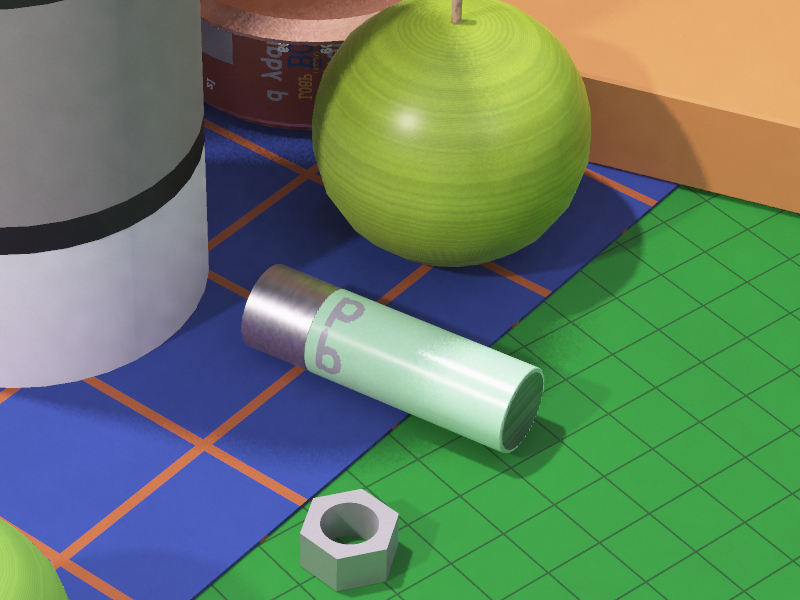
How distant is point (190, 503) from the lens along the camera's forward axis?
0.569 metres

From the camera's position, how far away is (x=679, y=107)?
64.8cm

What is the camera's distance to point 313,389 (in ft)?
1.966

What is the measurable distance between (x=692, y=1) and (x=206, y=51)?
13.0 cm

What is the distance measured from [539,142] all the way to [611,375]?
0.058 meters

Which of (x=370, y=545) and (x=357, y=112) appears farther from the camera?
(x=357, y=112)

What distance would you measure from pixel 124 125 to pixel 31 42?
34 millimetres

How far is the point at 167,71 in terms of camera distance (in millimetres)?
566

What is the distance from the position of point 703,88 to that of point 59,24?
186mm

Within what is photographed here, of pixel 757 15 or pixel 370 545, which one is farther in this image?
pixel 757 15

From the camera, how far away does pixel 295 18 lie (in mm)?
656

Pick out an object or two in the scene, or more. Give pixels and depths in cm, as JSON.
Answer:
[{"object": "nut", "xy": [349, 521], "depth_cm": 56.1}]

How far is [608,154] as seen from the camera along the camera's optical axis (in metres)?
0.665

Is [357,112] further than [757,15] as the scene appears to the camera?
No

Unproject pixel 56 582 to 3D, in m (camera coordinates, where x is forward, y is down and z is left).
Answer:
(0.492, 0.054, 0.066)

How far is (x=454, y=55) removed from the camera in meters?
0.598

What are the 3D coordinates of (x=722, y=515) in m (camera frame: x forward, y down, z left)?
(0.571, 0.048, -0.072)

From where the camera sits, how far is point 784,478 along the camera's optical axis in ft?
1.906
